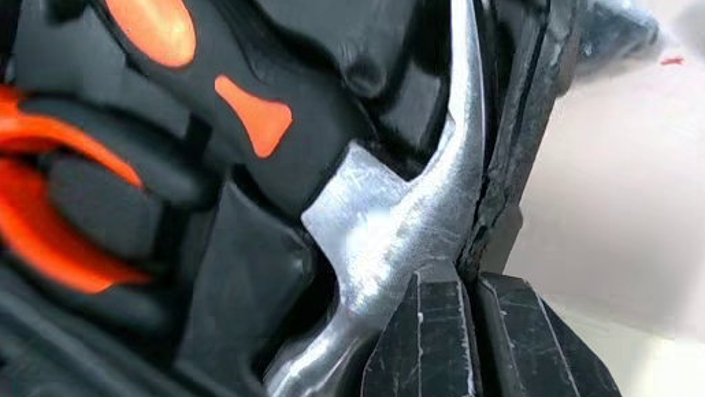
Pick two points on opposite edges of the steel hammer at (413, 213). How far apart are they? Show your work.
Physical size ≈ 3.3 cm
Edges: (339, 168), (461, 243)
Apparent size = √((461 - 339)² + (243 - 168)²) = 143 px
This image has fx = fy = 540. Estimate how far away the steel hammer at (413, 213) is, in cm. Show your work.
Depth = focal length × physical size / apparent size = 540 × 3.3 / 143 = 12.5 cm
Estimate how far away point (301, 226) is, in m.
0.133
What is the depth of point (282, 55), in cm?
12.4
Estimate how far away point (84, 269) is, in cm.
16.3
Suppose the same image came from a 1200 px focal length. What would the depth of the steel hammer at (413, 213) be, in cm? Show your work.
Depth = focal length × physical size / apparent size = 1200 × 3.3 / 143 = 27.7 cm
